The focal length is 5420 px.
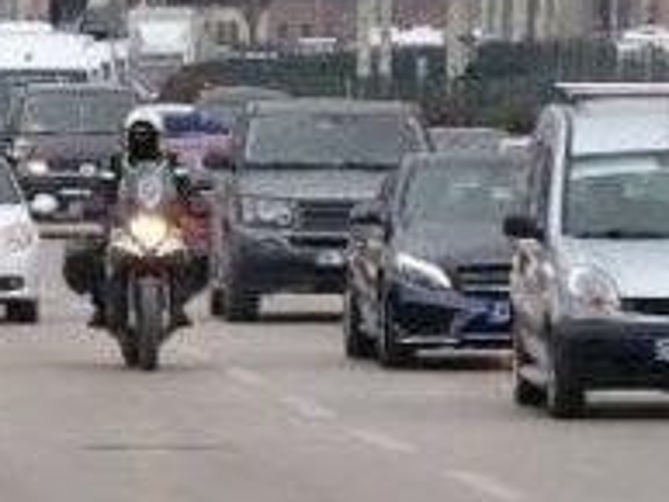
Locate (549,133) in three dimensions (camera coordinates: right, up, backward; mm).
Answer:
(1322, 725, -33358)

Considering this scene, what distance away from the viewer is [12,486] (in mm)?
25707

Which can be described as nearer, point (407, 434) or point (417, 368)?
point (407, 434)

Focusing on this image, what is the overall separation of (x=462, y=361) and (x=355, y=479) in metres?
13.7

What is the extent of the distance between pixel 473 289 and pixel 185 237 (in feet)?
6.62

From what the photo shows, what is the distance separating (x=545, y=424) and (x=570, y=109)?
3.21 meters

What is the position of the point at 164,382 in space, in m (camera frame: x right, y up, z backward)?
(-1.11, -0.86, -35.37)

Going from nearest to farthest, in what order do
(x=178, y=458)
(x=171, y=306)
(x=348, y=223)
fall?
1. (x=178, y=458)
2. (x=171, y=306)
3. (x=348, y=223)

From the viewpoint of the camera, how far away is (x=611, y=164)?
32617mm

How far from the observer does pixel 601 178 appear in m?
32.5

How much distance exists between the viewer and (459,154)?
130 ft

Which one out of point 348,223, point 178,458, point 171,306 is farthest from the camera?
point 348,223

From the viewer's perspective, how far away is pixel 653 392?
3391cm

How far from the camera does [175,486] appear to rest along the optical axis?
83.9 ft

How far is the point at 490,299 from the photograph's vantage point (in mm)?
37509

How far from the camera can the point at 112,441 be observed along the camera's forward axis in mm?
29070

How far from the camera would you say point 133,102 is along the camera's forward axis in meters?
73.3

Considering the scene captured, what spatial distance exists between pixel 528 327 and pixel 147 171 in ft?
19.1

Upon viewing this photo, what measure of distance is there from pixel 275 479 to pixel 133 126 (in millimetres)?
12538

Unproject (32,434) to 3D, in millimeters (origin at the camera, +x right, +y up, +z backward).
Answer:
(-1651, -1006, -29689)

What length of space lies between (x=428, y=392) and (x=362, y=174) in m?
11.7

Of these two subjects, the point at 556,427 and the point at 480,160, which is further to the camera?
the point at 480,160
